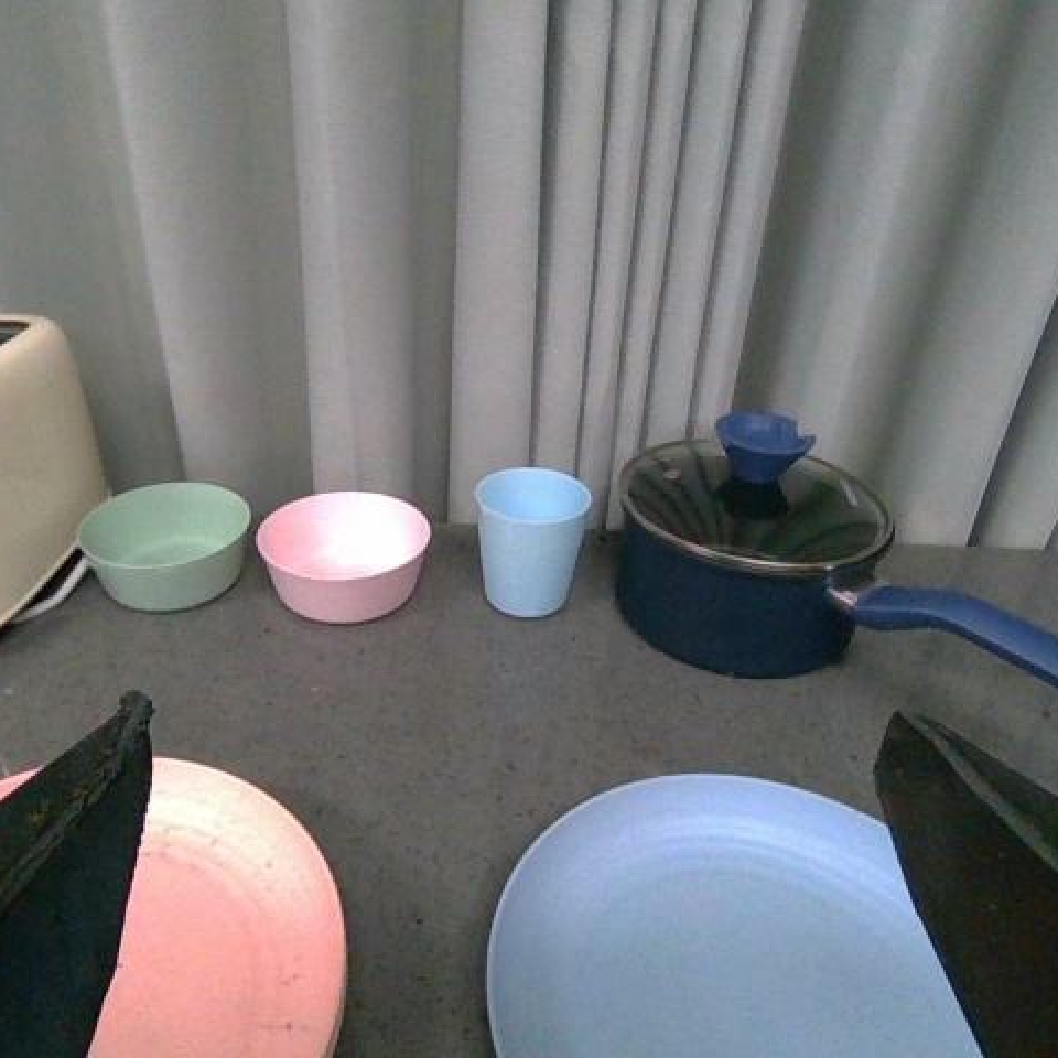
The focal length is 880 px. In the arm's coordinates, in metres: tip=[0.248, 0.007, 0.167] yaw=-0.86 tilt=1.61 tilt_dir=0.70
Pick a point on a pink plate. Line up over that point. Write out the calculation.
Pink plate: pixel (230, 968)
Spot straight below the gripper: below the image
Error right in the image ≈ -0.098 m
Error up in the image ≈ 0.157 m
Image right, in the arm's axes = (cos(yaw), sin(yaw)) = (cos(-0.86), sin(-0.86)) = (0.652, -0.758)
Image up, in the arm's axes = (-sin(yaw), cos(yaw)) = (0.758, 0.652)
Move = error right × image right + error up × image up = -0.098 × (0.652, -0.758) + 0.157 × (0.758, 0.652) = (0.055, 0.177) m
Target = tip + move = (0.248, 0.007) + (0.055, 0.177) = (0.303, 0.184) m
Length of the move = √(0.055² + 0.177²) = 0.185 m
Lined up already (within 0.02 m)? 0.185 ≥ 0.02, so no
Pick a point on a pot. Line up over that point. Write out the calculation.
Pot: pixel (754, 541)
Spot straight below the gripper: below the image
Error right in the image ≈ 0.174 m
Error up in the image ≈ 0.374 m
Image right, in the arm's axes = (cos(yaw), sin(yaw)) = (cos(-0.86), sin(-0.86)) = (0.652, -0.758)
Image up, in the arm's axes = (-sin(yaw), cos(yaw)) = (0.758, 0.652)
Move = error right × image right + error up × image up = 0.174 × (0.652, -0.758) + 0.374 × (0.758, 0.652) = (0.397, 0.112) m
Target = tip + move = (0.248, 0.007) + (0.397, 0.112) = (0.645, 0.119) m
Length of the move = √(0.397² + 0.112²) = 0.412 m
Lined up already (within 0.02 m)? 0.412 ≥ 0.02, so no
